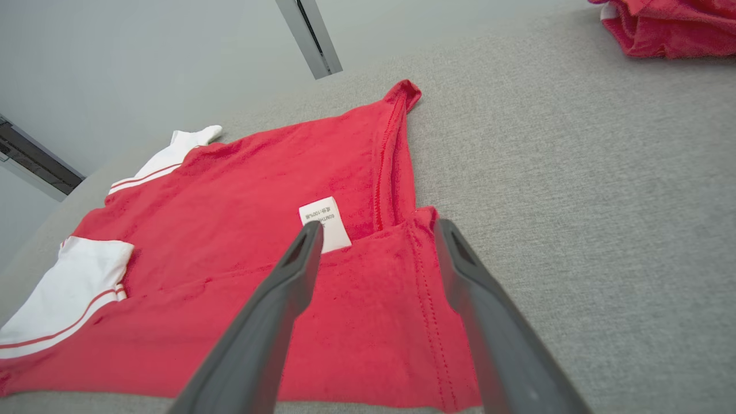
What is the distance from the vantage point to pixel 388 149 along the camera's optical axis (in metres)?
0.207

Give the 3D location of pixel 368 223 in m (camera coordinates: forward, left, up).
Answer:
(0.193, -0.002, -0.013)

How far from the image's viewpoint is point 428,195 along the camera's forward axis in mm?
198

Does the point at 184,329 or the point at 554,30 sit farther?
the point at 554,30

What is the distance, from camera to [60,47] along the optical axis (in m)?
0.674

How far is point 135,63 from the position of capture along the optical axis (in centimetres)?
70.9

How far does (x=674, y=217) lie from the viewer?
0.138 metres

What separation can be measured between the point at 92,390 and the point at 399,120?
12.39 inches

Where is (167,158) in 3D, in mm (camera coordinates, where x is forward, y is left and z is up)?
(380, 270, 62)

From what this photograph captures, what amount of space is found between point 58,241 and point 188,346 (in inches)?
13.96

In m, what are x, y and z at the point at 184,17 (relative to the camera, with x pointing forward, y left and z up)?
(0.629, 0.412, 0.427)

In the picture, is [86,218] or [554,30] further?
[86,218]

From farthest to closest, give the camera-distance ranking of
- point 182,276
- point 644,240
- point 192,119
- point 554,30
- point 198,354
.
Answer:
point 192,119, point 554,30, point 182,276, point 198,354, point 644,240

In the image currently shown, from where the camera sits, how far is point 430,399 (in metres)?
0.126

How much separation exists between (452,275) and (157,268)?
26.4cm

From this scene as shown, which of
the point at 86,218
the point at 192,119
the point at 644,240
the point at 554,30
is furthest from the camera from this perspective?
the point at 192,119

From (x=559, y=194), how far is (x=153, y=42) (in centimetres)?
89.7

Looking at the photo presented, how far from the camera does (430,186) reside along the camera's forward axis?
0.664 ft

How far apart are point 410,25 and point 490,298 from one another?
70.4cm

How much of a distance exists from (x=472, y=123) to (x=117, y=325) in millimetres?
319

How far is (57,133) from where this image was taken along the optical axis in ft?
2.873

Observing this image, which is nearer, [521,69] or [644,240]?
[644,240]

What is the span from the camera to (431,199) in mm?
195
